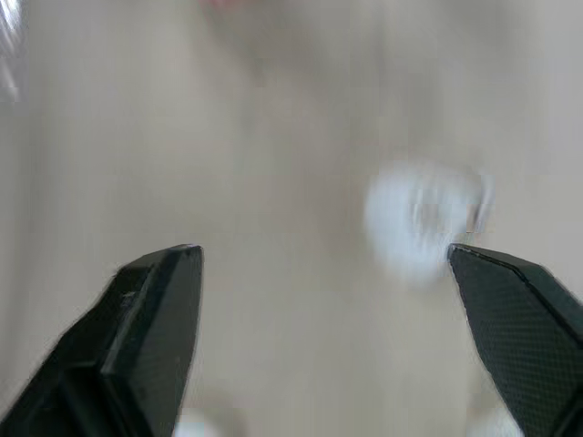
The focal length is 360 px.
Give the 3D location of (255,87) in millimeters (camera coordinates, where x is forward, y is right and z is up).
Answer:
(223, -24, 84)

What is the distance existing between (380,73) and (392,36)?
0.104 feet

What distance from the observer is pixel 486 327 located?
84 mm

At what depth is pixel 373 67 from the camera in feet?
0.790

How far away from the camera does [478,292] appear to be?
88 mm

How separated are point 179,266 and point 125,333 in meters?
0.022

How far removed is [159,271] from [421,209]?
0.189 metres

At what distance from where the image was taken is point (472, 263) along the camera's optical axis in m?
0.092

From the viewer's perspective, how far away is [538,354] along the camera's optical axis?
0.066 m

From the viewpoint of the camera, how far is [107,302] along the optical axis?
64 millimetres

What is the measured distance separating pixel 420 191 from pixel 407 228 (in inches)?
1.09

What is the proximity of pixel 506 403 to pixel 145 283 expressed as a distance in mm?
80

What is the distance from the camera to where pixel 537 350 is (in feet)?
0.218

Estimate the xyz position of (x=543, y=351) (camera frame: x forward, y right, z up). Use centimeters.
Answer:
(6.5, 4.6, -2.4)

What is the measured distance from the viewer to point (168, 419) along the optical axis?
6.9 centimetres

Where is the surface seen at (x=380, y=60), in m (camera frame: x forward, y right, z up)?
(0.243, 0.060, 0.111)

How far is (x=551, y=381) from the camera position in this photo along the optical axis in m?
0.063
